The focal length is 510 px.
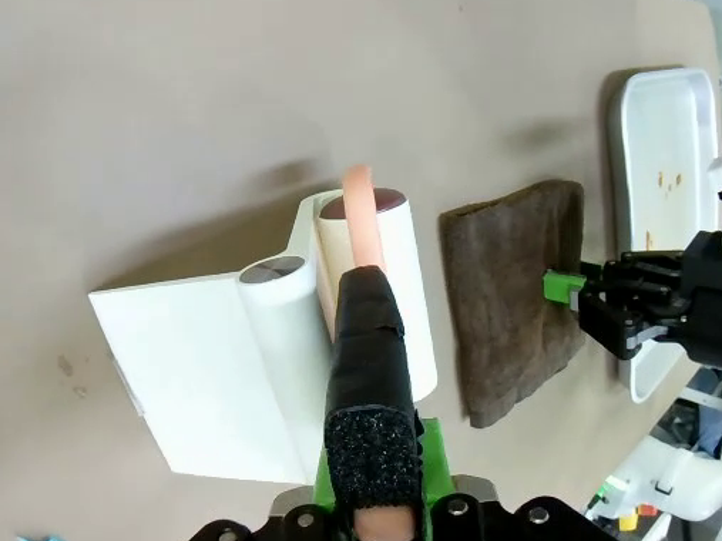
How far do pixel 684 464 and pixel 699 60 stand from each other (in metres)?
0.66

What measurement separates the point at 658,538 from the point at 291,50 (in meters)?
1.36

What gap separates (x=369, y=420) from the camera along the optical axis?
100mm

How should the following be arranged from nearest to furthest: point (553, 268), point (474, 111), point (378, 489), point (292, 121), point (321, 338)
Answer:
point (378, 489) < point (321, 338) < point (292, 121) < point (474, 111) < point (553, 268)

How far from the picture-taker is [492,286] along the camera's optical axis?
355mm

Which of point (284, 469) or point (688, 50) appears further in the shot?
point (688, 50)

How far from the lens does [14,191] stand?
183mm

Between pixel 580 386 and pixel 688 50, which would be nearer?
pixel 580 386

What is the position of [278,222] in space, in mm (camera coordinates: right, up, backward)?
(-42, 25, -261)

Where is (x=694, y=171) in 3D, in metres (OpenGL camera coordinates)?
(0.457, 0.148, -0.600)

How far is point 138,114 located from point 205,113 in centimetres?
3.2

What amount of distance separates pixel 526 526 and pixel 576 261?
0.36 meters

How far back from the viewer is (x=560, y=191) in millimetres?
385

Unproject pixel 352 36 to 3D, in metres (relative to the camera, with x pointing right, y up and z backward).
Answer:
(-0.005, 0.131, -0.268)

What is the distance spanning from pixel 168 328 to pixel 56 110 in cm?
10.8

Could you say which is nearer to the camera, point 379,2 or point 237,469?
point 237,469

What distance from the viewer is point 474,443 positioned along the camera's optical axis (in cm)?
39.0

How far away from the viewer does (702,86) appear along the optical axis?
0.56 meters

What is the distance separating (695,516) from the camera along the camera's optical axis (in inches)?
26.97

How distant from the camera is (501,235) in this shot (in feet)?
1.16

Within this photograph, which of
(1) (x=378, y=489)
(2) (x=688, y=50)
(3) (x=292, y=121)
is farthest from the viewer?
(2) (x=688, y=50)

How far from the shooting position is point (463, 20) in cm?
31.4

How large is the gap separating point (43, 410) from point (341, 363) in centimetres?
16.9
